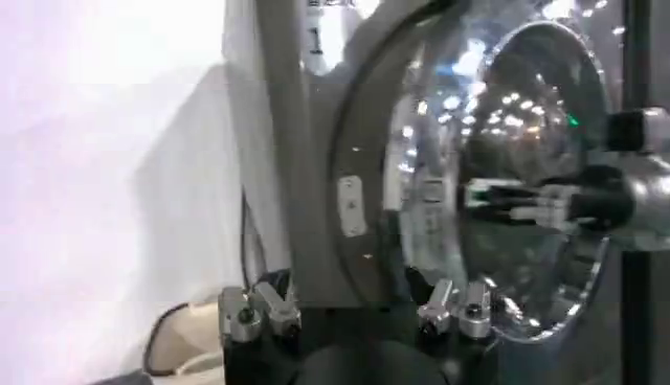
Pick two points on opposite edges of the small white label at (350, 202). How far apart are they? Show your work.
True span ≈ 8.2 cm
Endpoints: (348, 177), (354, 235)
Apparent span = √((354 − 348)² + (235 − 177)²) = 58 px
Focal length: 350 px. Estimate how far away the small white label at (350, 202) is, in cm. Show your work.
Depth = focal length × true span / apparent span = 350 × 8.2 / 58 = 49.5 cm
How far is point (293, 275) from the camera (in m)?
0.488
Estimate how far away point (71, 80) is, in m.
1.076
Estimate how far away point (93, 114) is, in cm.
110.2
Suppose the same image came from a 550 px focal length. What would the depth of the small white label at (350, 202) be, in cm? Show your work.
Depth = focal length × true span / apparent span = 550 × 8.2 / 58 = 77.8 cm
